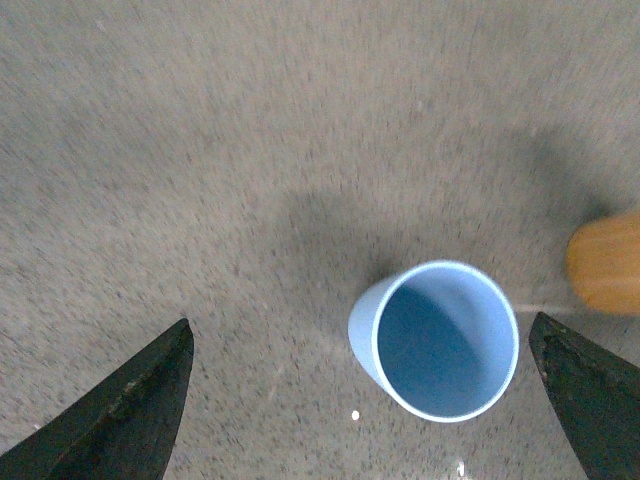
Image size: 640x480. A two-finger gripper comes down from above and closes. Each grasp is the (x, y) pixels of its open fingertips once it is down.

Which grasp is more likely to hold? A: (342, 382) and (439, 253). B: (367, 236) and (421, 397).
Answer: A

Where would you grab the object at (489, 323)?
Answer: [[385, 269], [389, 408]]

